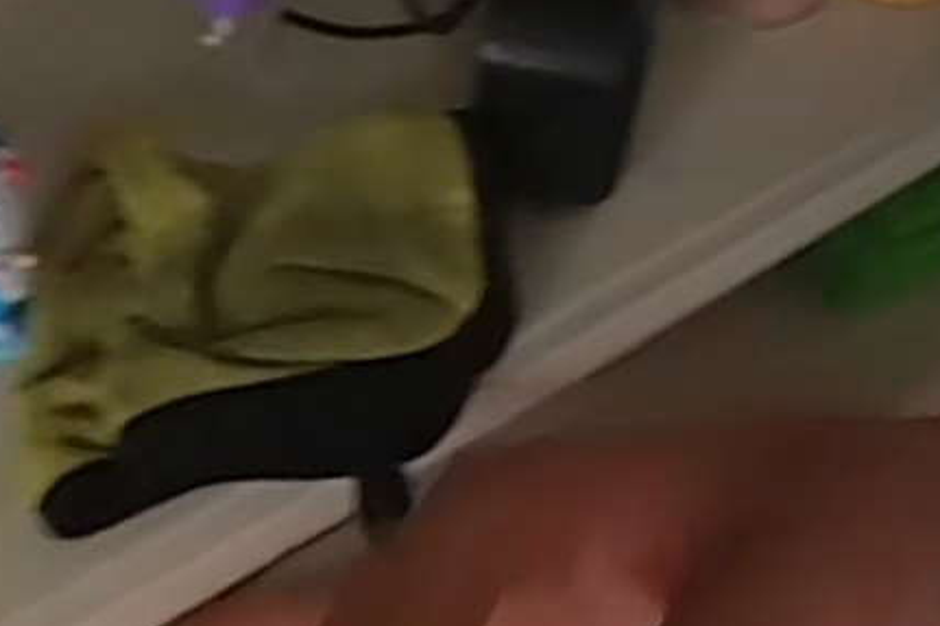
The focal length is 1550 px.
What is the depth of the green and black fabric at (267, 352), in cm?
42.9
